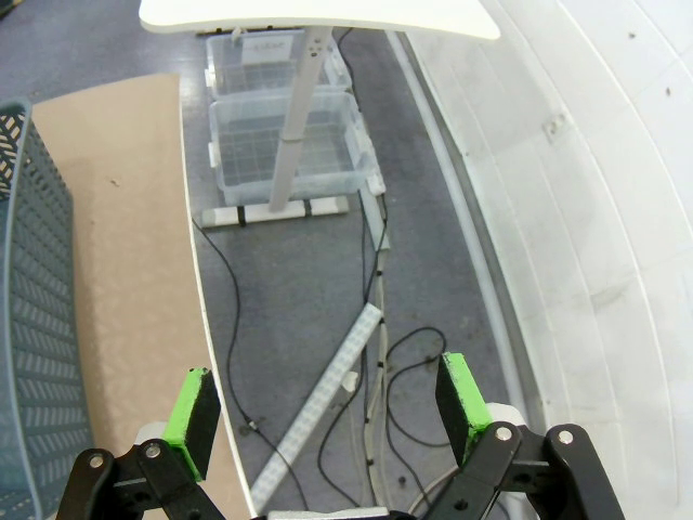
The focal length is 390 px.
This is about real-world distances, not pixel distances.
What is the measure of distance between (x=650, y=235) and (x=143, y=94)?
108.7 cm

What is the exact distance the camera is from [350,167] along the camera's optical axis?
146.1cm

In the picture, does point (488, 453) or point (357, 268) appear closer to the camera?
point (488, 453)

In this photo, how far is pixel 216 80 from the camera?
52.73 inches

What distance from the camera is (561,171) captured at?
41.43 inches

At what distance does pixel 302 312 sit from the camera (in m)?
1.25

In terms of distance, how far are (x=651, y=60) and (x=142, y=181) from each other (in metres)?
1.09

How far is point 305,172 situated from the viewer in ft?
4.62

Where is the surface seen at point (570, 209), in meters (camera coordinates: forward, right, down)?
(1.048, 0.672, -0.185)

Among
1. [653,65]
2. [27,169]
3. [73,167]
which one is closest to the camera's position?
[27,169]

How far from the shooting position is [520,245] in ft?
4.22

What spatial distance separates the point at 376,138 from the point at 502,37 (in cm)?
64.7

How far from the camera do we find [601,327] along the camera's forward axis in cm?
98.1

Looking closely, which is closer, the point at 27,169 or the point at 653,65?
the point at 27,169

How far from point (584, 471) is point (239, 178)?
1.35 m

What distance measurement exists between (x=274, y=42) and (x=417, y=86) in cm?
67.4

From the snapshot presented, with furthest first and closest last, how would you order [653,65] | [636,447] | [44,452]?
[636,447], [653,65], [44,452]

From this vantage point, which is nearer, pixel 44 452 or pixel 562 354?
pixel 44 452

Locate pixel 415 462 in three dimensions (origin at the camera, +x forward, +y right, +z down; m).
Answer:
(1.171, 0.224, 0.619)

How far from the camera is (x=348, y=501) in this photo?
1.08 m

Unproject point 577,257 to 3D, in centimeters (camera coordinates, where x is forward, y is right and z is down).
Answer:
(104.7, 69.4, -4.2)

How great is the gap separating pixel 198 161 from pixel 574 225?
1.27 meters

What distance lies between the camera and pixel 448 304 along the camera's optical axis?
1.37m
